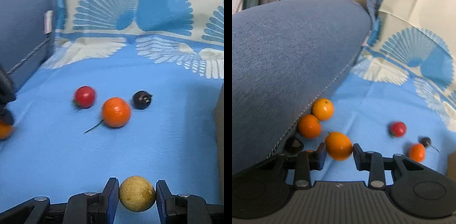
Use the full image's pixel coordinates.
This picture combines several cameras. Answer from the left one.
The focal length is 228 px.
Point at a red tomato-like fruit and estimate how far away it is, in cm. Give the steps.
Location: (85, 97)
Endpoints: (73, 97), (96, 97)
Size in the image = 96 - 73 = 23 px
Actual size ≈ 3.4 cm
Distance = focal length × actual size / size in the image = 228 × 3.4 / 23 = 33.7 cm
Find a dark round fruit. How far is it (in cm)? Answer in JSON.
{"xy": [142, 100], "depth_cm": 31.9}
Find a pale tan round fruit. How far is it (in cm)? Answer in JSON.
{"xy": [137, 193], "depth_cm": 12.8}
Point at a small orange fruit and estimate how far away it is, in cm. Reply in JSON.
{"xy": [116, 112], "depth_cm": 28.3}
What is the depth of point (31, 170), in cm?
24.2
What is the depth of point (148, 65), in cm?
41.0
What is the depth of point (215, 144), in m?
0.28
